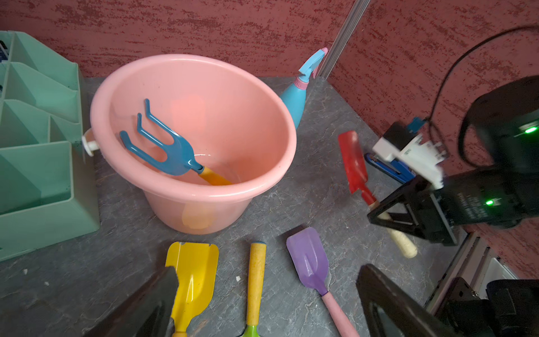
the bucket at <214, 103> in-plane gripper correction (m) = left: 0.086, up: 0.036
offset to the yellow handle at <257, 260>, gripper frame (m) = left: 0.015, down: 0.162, forward: 0.136
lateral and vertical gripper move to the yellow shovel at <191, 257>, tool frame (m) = left: 0.111, down: 0.151
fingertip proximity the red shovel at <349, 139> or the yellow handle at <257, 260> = yellow handle
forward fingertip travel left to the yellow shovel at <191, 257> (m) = 0.131
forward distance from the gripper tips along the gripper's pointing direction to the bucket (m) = 0.256
